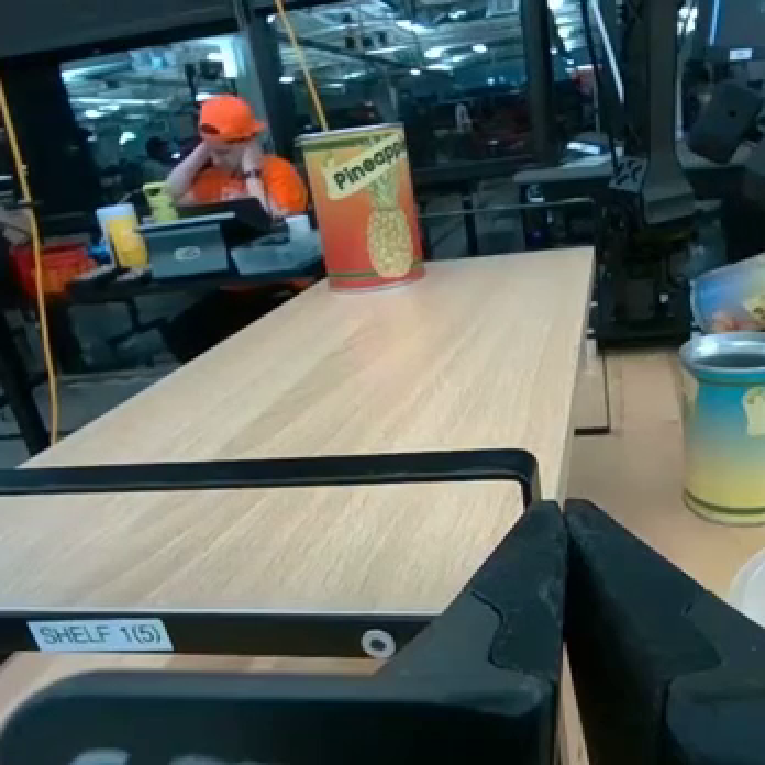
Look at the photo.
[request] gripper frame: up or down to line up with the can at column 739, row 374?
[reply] down
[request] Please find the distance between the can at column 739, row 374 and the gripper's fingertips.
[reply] about 30.8 cm
